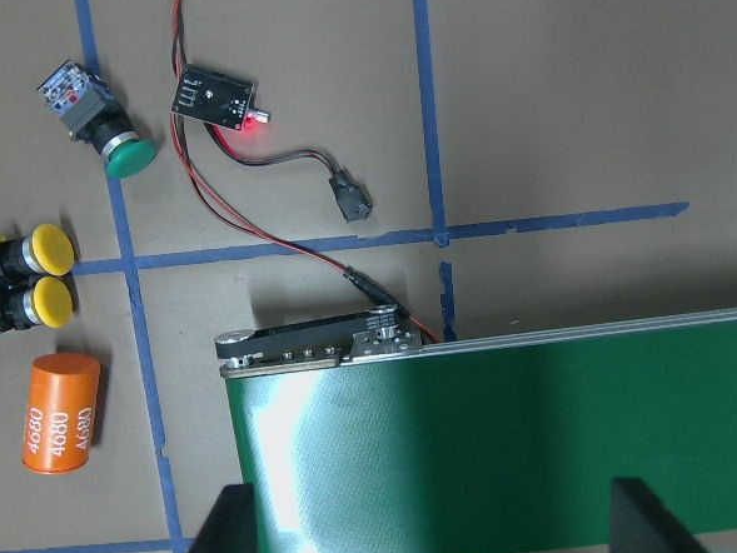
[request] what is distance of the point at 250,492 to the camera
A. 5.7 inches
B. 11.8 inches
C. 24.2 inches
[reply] A. 5.7 inches
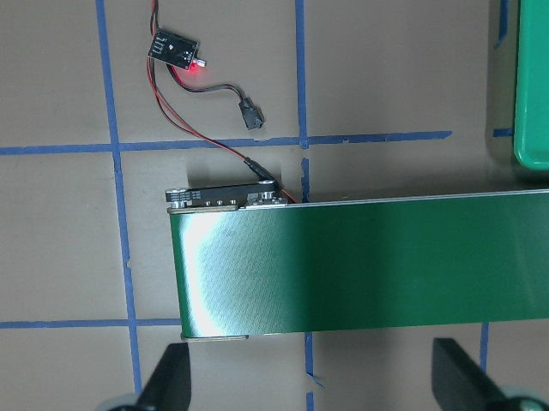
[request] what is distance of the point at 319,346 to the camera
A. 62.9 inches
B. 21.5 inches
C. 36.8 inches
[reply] B. 21.5 inches
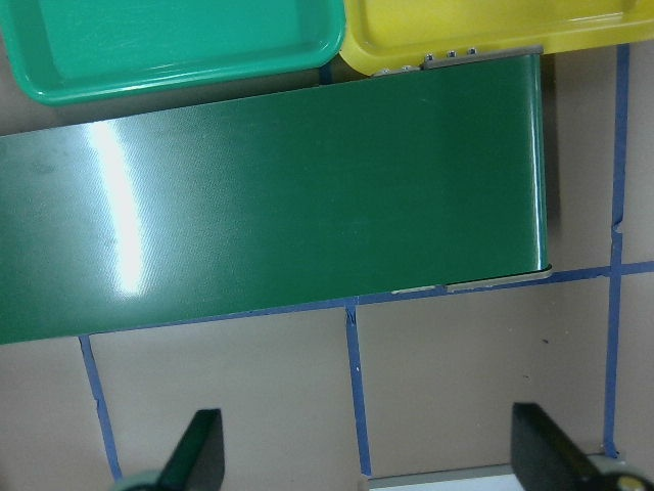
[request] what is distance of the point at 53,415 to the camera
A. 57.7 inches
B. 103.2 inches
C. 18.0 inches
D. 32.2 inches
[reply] C. 18.0 inches
